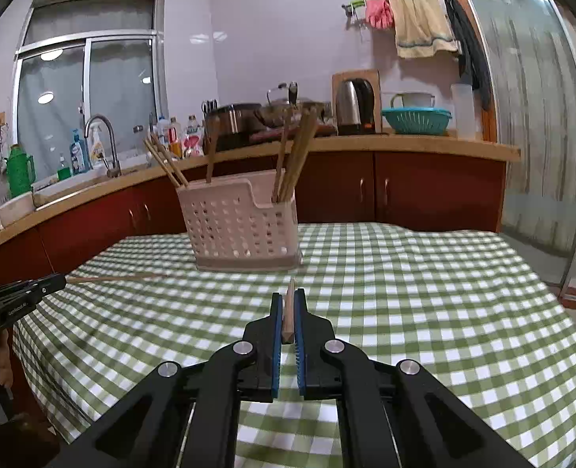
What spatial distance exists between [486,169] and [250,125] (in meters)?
1.01

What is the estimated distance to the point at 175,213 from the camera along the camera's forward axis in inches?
36.02

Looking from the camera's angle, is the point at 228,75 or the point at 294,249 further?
the point at 228,75

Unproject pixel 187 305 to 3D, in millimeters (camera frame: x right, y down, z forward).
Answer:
(-139, 99, 307)

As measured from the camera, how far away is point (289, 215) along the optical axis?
0.34 metres

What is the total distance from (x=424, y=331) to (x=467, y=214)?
464 mm

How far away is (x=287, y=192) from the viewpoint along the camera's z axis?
0.32 metres

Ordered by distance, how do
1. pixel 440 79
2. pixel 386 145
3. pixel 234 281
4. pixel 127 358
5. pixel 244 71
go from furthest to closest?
pixel 244 71, pixel 440 79, pixel 386 145, pixel 234 281, pixel 127 358

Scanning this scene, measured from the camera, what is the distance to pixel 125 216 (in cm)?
74.0

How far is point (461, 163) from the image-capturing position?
0.47 metres

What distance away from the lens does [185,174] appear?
93.5cm

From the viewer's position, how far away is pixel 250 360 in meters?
0.07

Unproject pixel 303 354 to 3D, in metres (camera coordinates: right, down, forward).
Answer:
(0.005, 0.042, 0.077)

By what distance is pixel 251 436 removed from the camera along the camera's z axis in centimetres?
13.4

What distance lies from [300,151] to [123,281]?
0.40m

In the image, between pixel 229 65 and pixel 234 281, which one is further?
pixel 229 65

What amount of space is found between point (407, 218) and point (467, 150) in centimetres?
25.7

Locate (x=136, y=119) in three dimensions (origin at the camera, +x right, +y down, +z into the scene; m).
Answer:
(-1.025, -0.784, 1.285)

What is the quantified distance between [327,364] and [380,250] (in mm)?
352

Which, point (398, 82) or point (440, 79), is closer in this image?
point (440, 79)

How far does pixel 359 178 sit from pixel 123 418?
27.46 inches

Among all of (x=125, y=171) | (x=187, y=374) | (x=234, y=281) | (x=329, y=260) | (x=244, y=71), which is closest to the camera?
(x=187, y=374)

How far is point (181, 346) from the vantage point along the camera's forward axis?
0.757 feet
